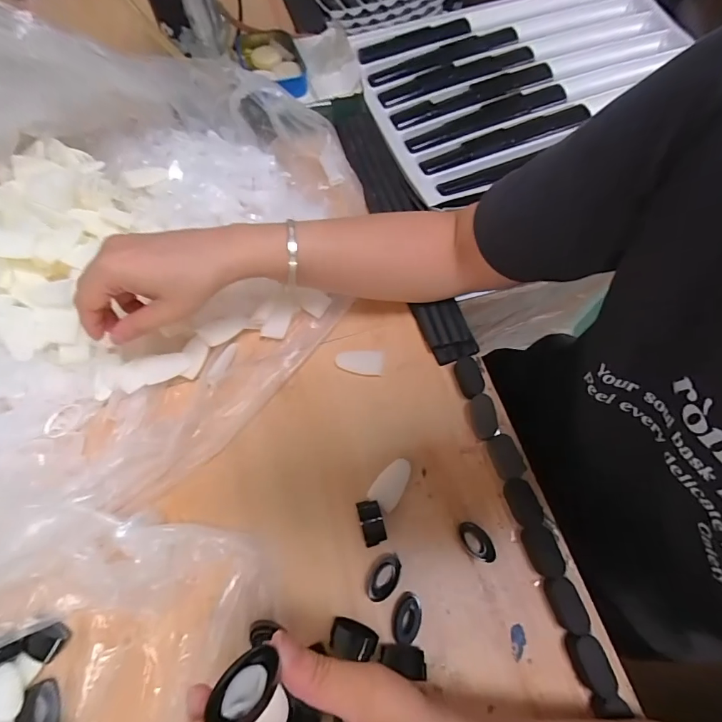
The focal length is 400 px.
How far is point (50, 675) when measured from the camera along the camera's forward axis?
0.959 ft

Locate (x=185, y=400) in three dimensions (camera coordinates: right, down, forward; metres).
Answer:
(-0.158, 0.036, 0.363)

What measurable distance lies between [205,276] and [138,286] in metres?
0.045

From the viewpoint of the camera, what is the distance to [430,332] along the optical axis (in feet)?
1.253

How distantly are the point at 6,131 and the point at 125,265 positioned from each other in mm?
290

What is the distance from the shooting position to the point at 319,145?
45.2 centimetres

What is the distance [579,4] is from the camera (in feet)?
2.138

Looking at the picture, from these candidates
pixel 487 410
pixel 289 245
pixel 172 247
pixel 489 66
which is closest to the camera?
pixel 172 247

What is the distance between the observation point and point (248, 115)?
1.513 feet

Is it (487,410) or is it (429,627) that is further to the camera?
(487,410)

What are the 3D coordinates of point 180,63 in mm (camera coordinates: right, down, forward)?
(-178, -294, 397)

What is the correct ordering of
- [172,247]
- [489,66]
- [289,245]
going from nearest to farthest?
[172,247], [289,245], [489,66]

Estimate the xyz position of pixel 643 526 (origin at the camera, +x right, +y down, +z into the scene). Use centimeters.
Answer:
(28.1, 16.4, 40.1)

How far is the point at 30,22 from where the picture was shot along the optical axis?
13.44 inches

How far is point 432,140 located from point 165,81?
0.317 meters

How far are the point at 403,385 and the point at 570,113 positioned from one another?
0.463m

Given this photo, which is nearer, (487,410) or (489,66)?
(487,410)

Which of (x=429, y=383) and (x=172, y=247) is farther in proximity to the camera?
(x=429, y=383)

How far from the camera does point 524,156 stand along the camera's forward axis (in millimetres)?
520

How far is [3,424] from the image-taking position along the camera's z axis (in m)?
0.342

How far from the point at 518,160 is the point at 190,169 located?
0.399m

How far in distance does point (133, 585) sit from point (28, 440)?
0.164m

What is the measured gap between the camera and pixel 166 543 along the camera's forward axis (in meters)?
0.294
